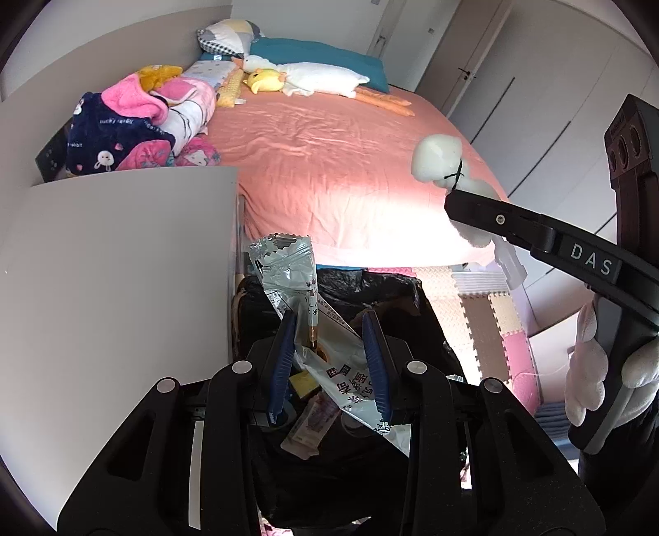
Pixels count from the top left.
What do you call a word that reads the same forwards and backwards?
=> A palindrome
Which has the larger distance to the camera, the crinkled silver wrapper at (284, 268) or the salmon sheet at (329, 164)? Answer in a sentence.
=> In terms of distance to the camera, between the crinkled silver wrapper at (284, 268) and the salmon sheet at (329, 164) the larger belongs to the salmon sheet.
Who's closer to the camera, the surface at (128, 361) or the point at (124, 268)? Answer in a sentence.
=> Between the point at (124, 268) and the surface at (128, 361), the nearer to the camera turns out to be the surface at (128, 361).
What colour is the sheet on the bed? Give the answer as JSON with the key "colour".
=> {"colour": "salmon pink"}
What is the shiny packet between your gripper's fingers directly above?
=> A bin lined with black plastic
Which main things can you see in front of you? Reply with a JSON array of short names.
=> ["bed", "pillows", "pile of clothes or blankets", "silver wrapper", "black plastic bag", "foam floor mats", "door", "gloved hand"]
